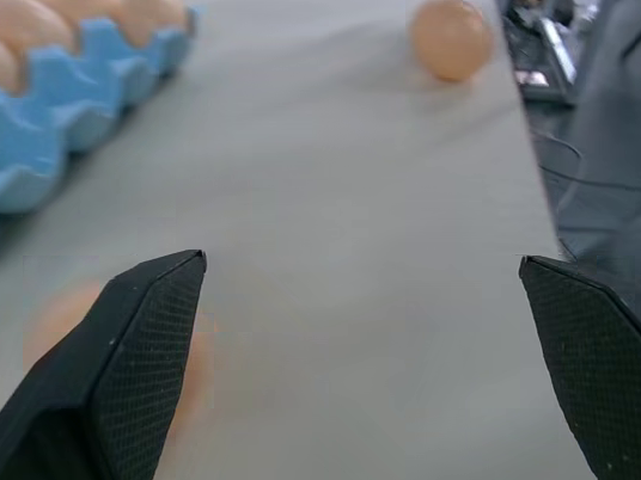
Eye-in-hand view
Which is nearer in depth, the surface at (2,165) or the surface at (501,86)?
The surface at (2,165)
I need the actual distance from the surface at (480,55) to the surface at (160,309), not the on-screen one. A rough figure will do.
~0.26 m
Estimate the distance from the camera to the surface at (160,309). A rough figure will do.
~0.08 m
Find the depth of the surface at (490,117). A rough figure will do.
~0.25 m
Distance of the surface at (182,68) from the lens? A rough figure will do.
~0.32 m
